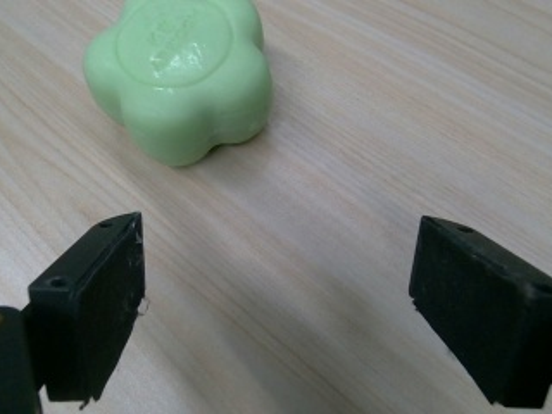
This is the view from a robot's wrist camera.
> distance camera the soap @ column 180, row 76
[centimetres] Number only.
11.4
> I want to know how far point column 294, row 133 is from the camera. [centimetres] Number only.
15.0
> the depth at point column 43, row 235 in centimetres? Number only.
13.3
> Which is further into the scene, point column 373, row 263 or point column 337, row 19?
point column 337, row 19
> Guess how far point column 245, row 42 is from the lens. [centimetres] Number only.
12.1
